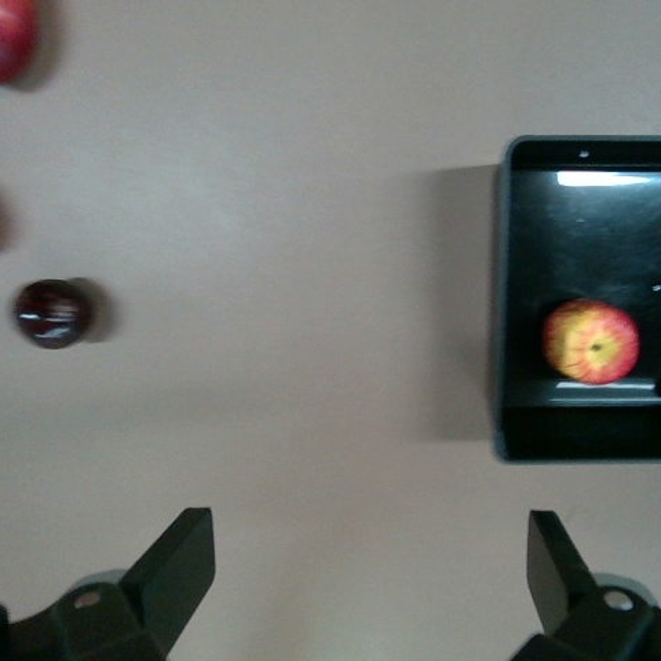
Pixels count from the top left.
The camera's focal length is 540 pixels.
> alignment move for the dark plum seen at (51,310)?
Shift 11.2 inches to the left and 2.3 inches up.
